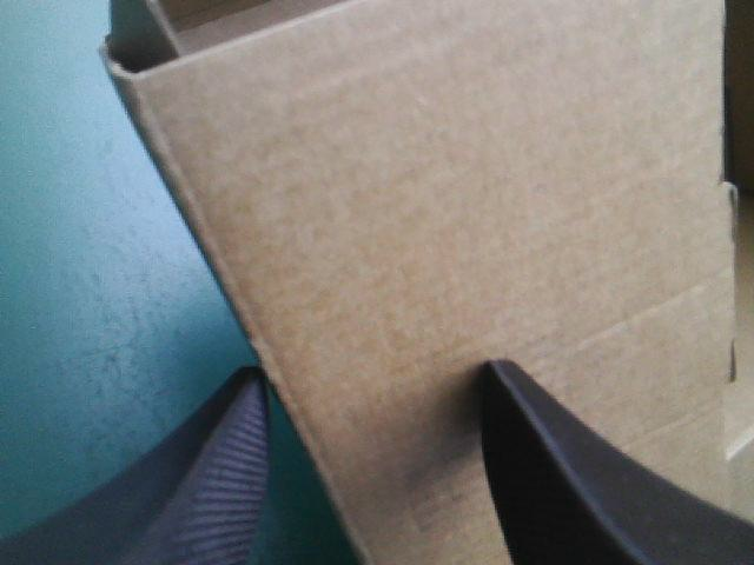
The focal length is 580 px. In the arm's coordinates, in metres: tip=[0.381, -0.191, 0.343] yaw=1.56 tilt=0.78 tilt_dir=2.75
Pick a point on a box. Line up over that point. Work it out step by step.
Box: pixel (425, 188)
Where the gripper would land: (379, 406)
Gap right in the picture ≈ -0.003 m
Gap up in the picture ≈ 0.033 m
Picture right, in the arm's axes = (cos(yaw), sin(yaw)) = (cos(1.56), sin(1.56)) = (0.011, 1.000)
Picture up, in the arm's axes = (-sin(yaw), cos(yaw)) = (-1.000, 0.011)
Move = gap right × picture right + gap up × picture up = -0.003 × (0.011, 1.000) + 0.033 × (-1.000, 0.011) = (-0.033, -0.003) m
New position = tip + move = (0.381, -0.191) + (-0.033, -0.003) = (0.348, -0.194) m
Length of the move = √((-0.033)² + (-0.003)²) = 0.033 m
Lined up to begin with (within 0.02 m)? 0.033 ≥ 0.02, so no
